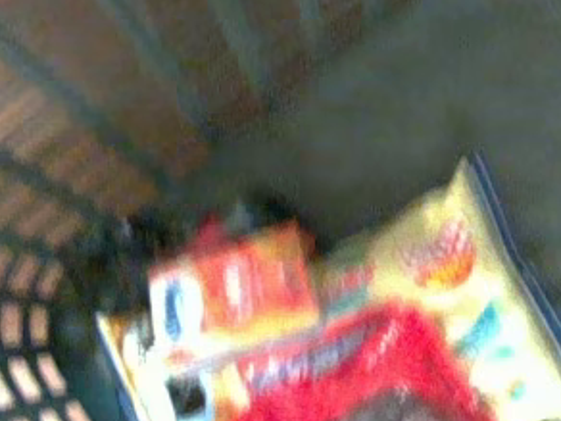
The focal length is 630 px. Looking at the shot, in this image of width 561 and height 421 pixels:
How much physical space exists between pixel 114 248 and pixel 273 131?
0.11 meters

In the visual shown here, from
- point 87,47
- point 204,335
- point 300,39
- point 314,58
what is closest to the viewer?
point 87,47

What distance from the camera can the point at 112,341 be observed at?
33.1 cm

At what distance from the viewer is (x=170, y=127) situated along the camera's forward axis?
292mm

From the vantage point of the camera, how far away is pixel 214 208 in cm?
34.6

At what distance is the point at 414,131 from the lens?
34.6cm

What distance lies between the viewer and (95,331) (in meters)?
0.33

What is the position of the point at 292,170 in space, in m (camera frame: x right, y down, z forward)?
(0.007, -0.022, 0.351)

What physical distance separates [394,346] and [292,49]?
0.15m

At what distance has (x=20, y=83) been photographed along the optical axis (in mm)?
211

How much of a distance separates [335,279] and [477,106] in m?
0.13

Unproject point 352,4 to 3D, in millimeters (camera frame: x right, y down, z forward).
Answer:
(35, -99, 304)

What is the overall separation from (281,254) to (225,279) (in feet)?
0.09

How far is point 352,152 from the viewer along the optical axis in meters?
0.35

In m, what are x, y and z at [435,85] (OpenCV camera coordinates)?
(0.086, -0.069, 0.349)

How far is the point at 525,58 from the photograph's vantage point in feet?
1.13

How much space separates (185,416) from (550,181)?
0.23 meters

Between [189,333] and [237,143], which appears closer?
[189,333]

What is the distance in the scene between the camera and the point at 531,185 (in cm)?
33.1

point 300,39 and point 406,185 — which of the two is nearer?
point 300,39

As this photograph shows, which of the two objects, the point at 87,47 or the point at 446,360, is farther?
the point at 446,360

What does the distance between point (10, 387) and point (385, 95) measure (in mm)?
243

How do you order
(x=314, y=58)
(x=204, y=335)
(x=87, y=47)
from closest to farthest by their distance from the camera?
(x=87, y=47) → (x=204, y=335) → (x=314, y=58)
